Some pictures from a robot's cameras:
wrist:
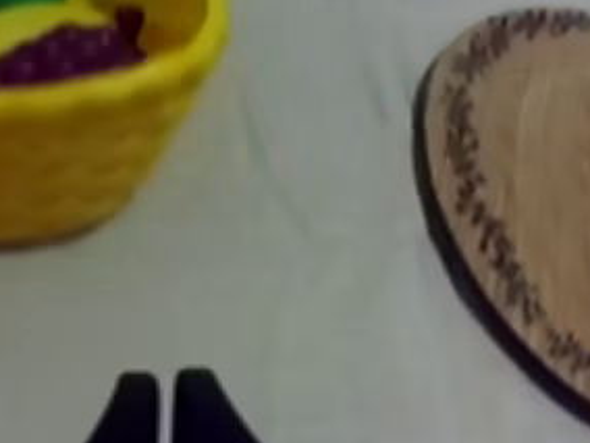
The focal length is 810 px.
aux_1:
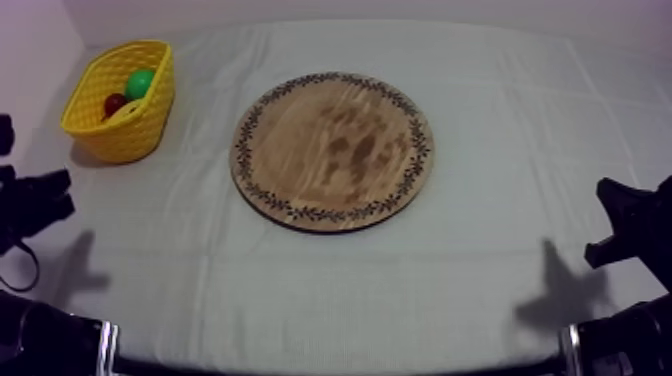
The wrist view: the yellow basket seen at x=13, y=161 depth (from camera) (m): 0.28
